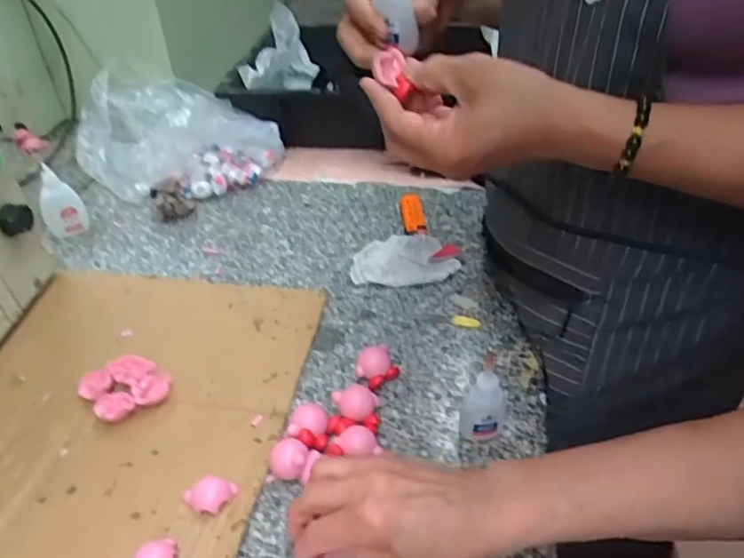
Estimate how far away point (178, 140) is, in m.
0.748
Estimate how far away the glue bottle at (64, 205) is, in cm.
68.7
